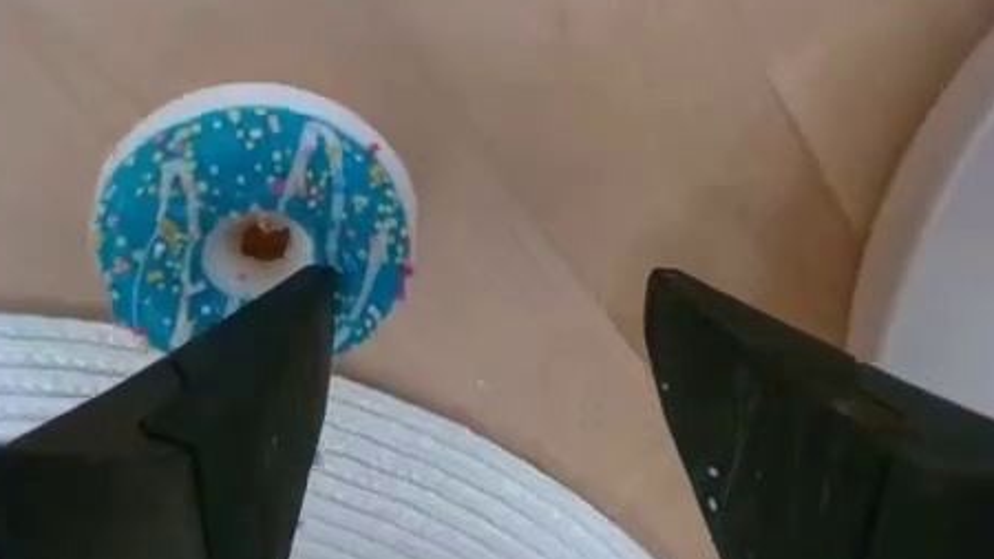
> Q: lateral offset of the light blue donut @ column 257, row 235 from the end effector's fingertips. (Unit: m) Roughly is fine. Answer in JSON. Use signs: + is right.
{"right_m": -0.04}
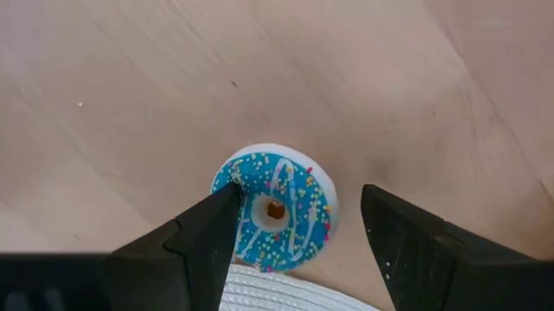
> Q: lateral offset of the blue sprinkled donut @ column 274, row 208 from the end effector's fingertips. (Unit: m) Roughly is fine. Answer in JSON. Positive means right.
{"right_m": -0.01}
